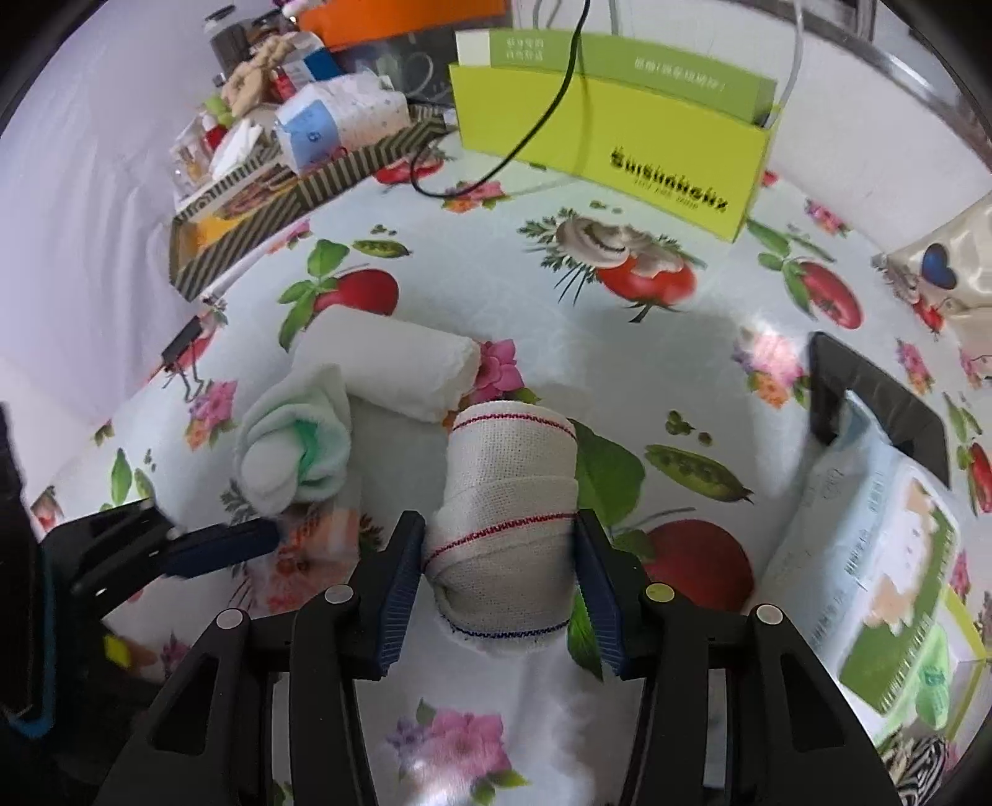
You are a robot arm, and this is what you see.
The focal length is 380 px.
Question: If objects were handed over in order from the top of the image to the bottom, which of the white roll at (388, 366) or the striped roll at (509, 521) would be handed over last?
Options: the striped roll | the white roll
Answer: the striped roll

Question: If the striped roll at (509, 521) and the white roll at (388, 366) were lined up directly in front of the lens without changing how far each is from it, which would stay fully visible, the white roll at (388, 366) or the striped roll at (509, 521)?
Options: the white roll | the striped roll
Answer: the striped roll

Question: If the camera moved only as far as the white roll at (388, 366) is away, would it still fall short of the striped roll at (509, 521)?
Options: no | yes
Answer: no

